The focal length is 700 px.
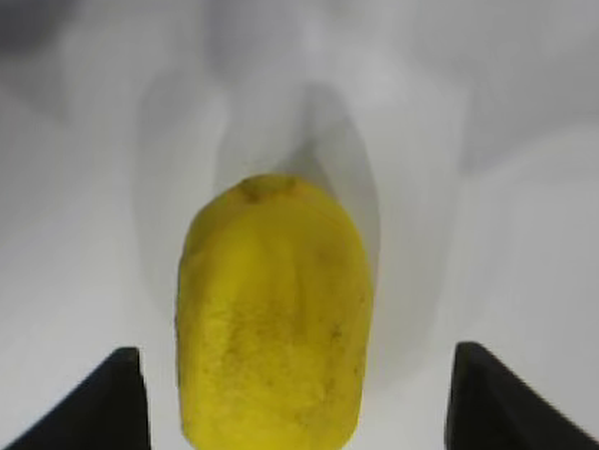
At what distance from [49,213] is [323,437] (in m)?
0.101

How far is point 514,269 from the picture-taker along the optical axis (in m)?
0.176

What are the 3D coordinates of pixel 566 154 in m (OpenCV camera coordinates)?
(0.064, -0.017, 0.170)

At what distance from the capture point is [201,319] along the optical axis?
0.141 metres

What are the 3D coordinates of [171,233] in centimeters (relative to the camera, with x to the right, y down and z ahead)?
(-3.5, 0.2, 19.0)

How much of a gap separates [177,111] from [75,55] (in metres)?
0.031

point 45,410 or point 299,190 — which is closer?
point 299,190

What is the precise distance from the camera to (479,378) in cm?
10.3

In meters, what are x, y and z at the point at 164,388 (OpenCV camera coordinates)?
(-0.038, 0.046, 0.197)

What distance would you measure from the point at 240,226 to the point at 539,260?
8.0 cm

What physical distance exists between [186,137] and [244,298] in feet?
0.213

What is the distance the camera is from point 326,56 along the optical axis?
0.580 feet

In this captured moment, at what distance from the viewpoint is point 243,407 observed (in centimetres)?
14.2

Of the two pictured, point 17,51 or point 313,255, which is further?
point 17,51

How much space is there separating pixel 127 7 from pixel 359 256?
0.090 metres

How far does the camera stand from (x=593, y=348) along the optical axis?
6.89 inches

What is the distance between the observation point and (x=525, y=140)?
0.562ft

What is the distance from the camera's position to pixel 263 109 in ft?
0.595

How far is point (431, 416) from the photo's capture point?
0.606 feet
